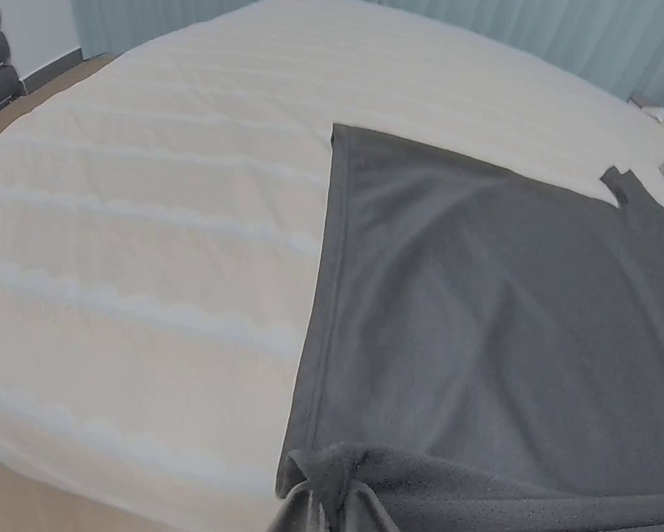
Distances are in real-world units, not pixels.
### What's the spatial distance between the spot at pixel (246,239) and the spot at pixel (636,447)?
about 31.8 centimeters

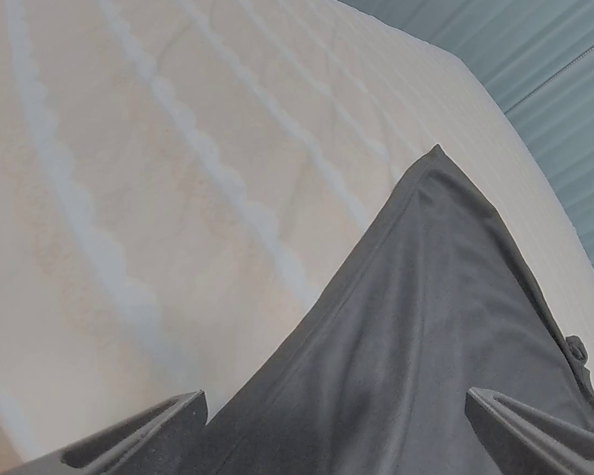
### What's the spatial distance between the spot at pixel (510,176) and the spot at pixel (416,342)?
about 54.8 centimeters

